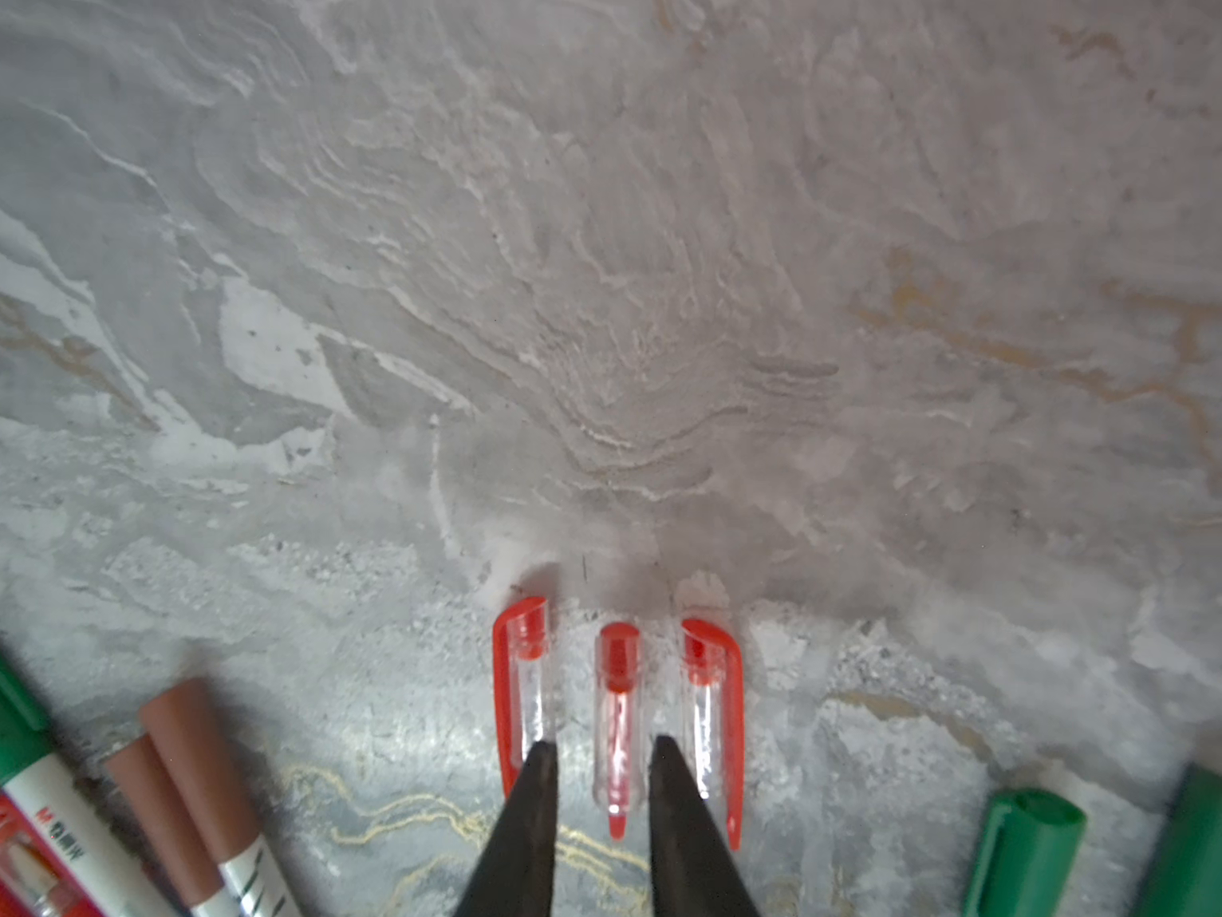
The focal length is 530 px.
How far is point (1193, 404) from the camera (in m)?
0.101
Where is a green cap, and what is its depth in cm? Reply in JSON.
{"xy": [13, 737], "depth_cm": 13.5}
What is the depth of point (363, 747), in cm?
13.3
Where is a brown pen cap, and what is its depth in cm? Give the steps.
Pixel: (178, 717)
Edge pixels: (167, 690), (247, 847)
Span in the image = sqrt((247 - 167)**2 + (847 - 690)**2) = 176 px
Actual span ~ 4.2 cm
Depth = focal length * actual span / span in the image = 530 * 4.2 / 176 = 12.6 cm
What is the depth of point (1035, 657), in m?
0.111
